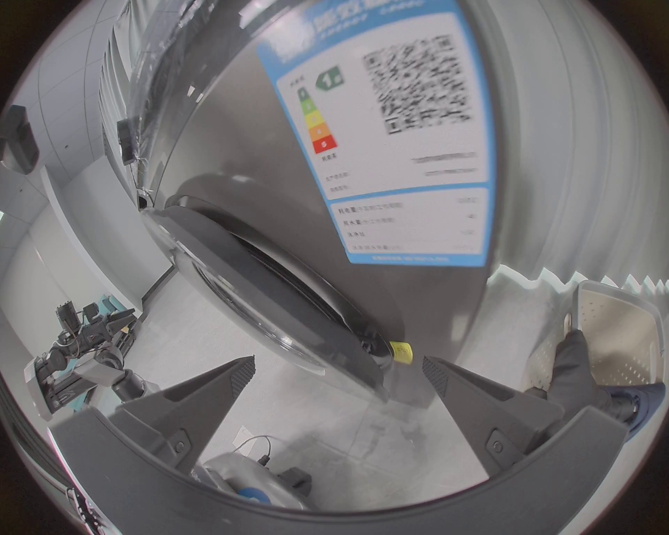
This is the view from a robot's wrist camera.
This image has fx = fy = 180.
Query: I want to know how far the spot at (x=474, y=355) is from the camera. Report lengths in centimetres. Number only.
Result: 47.7
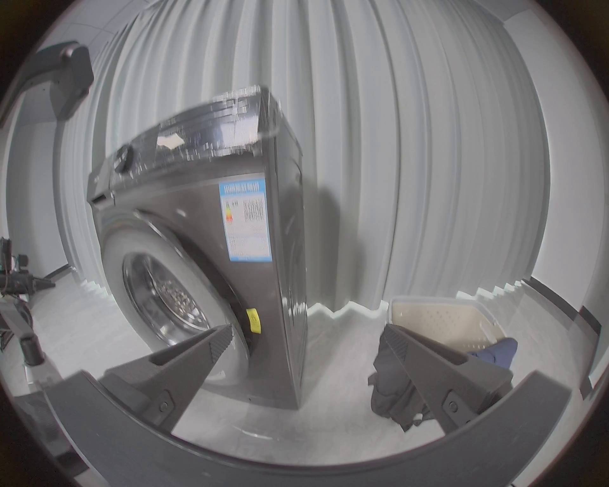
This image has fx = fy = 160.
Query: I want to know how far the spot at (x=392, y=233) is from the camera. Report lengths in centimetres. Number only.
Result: 74.5
